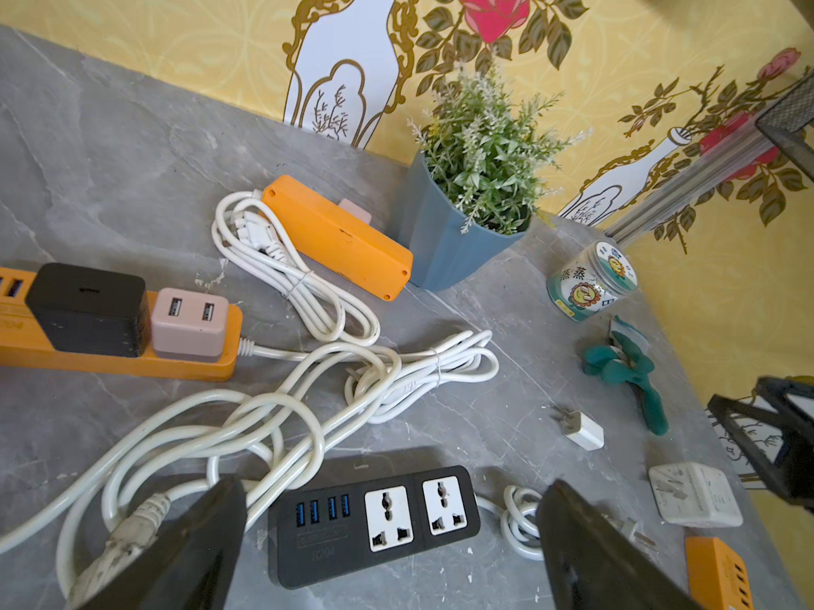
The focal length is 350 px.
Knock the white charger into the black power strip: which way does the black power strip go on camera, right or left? Left.
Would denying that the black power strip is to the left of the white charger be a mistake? Yes.
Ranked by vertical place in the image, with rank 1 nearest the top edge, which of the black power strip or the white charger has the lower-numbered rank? The white charger.
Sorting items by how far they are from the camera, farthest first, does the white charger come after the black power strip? No.
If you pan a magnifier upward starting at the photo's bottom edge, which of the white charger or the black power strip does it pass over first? The black power strip.
